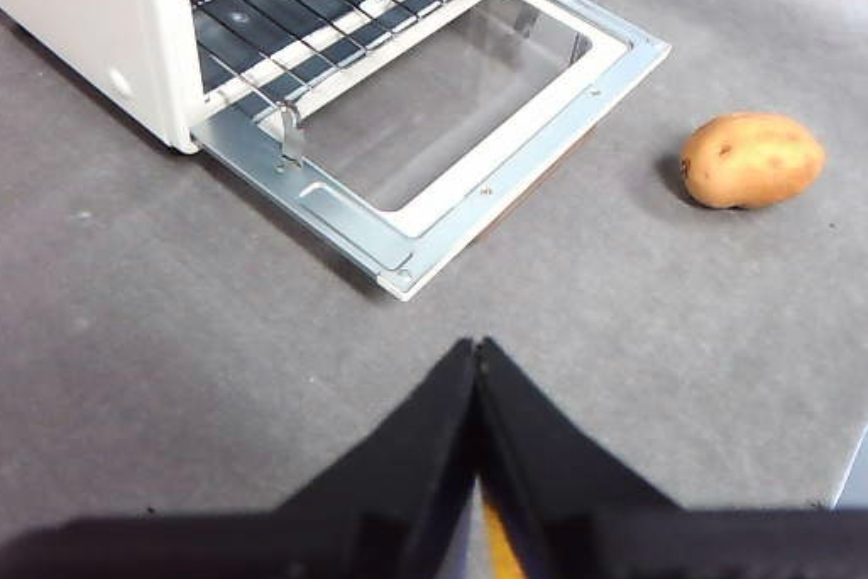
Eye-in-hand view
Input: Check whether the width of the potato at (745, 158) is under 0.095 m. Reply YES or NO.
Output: YES
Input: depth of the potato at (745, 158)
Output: 0.486 m
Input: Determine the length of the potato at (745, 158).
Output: 0.092 m
